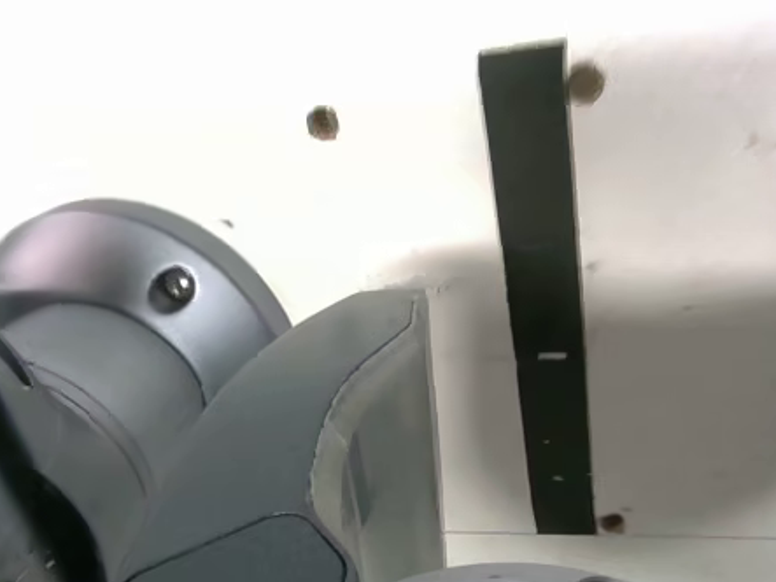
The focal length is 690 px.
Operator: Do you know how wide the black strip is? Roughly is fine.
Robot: The black strip has a width of 2 cm.
